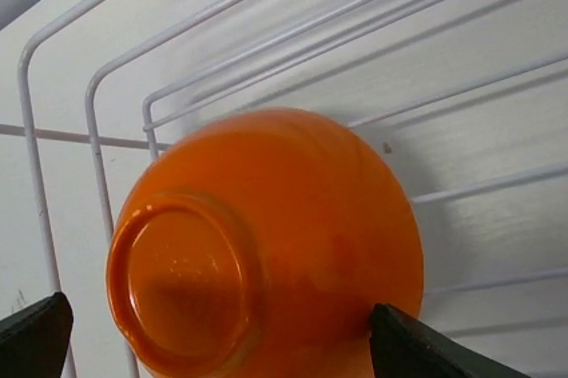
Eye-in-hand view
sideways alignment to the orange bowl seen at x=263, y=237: Right 0.5 inches.
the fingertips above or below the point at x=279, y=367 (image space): Above.
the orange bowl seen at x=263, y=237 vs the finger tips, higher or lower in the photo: Higher.
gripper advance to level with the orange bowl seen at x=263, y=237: 0.3 inches.
